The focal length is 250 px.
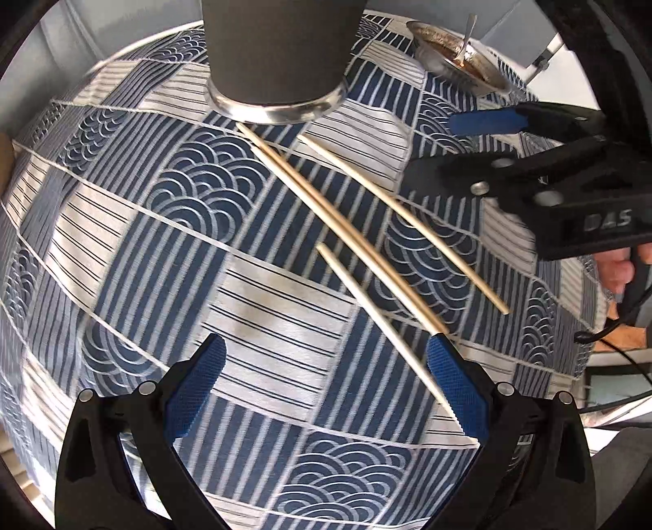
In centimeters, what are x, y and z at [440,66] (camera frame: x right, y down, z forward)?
(12.0, -20.5, 17.8)

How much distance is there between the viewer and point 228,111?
0.475ft

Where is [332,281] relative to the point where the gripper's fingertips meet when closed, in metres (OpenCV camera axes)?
(0.004, -0.026, 0.004)

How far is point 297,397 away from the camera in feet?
0.384

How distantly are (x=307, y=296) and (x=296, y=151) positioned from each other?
9.1 centimetres

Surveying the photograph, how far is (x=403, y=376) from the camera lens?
0.424 feet

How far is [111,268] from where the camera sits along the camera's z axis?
0.363 ft

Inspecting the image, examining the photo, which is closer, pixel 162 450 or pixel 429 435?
pixel 162 450

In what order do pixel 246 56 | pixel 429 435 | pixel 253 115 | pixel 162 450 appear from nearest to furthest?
pixel 162 450
pixel 246 56
pixel 429 435
pixel 253 115

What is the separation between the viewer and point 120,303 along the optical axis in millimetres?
108

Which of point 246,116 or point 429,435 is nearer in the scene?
point 429,435

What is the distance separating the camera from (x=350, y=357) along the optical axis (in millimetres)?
127

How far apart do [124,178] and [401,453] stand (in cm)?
25.4

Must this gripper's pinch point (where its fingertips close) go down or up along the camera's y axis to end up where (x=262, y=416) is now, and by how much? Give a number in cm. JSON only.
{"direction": "down", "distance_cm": 4.4}

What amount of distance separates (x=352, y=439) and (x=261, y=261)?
0.368ft

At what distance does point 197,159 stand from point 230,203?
0.139 ft

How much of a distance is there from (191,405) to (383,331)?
0.102 m

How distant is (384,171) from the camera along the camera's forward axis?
0.157m

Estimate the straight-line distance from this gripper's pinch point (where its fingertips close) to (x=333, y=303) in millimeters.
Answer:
15

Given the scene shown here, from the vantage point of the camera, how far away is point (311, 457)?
0.359ft

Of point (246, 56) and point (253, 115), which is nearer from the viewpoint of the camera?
point (246, 56)

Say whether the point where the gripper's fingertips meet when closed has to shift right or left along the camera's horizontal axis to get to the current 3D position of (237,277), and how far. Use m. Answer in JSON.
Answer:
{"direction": "left", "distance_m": 0.045}

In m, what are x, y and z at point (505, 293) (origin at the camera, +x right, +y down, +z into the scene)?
(0.139, 0.022, 0.156)

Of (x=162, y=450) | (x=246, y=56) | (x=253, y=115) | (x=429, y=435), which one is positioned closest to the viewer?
(x=162, y=450)

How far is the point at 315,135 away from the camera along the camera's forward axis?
0.154 m

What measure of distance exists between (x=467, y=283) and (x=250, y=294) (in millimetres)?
137

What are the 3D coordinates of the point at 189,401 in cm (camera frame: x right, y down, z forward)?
(-4.7, 4.8, 6.9)
